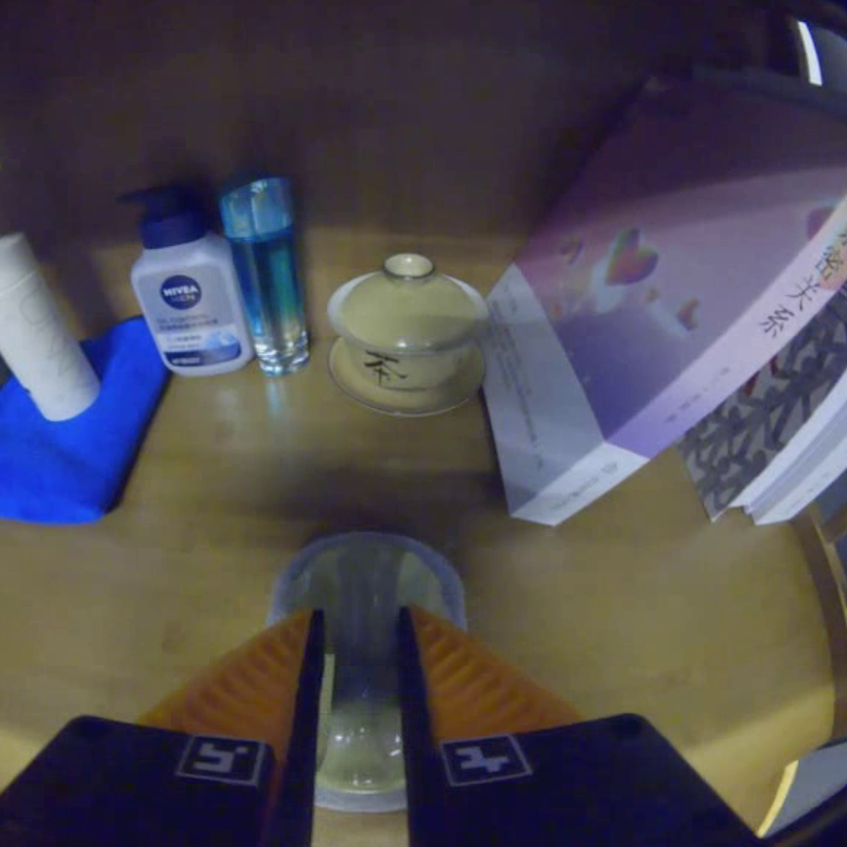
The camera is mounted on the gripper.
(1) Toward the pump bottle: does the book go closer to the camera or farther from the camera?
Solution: farther
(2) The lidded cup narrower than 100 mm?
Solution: yes
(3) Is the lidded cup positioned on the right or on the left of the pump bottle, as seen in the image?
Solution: right
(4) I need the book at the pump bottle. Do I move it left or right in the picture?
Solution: left
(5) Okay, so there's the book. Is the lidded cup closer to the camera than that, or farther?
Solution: farther
